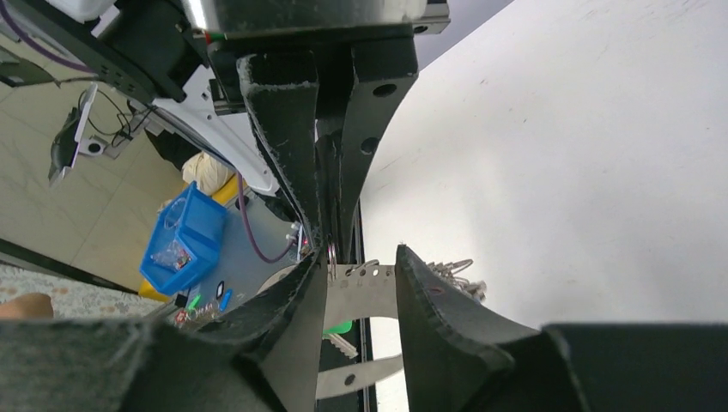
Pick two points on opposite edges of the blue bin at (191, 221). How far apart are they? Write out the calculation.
Real size ≈ 24.0 cm
Edges: (149, 281), (219, 205)
Size in the image = √((219 − 149)² + (281 − 205)²) = 103 px
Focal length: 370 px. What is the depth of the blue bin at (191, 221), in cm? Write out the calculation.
Distance = focal length × real size ÷ size in the image = 370 × 24.0 ÷ 103 = 86.2 cm
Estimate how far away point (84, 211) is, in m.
2.413
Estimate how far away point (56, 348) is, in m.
0.032
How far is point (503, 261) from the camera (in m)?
0.387
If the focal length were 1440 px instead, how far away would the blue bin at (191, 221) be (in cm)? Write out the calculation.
Distance = focal length × real size ÷ size in the image = 1440 × 24.0 ÷ 103 = 335.5 cm
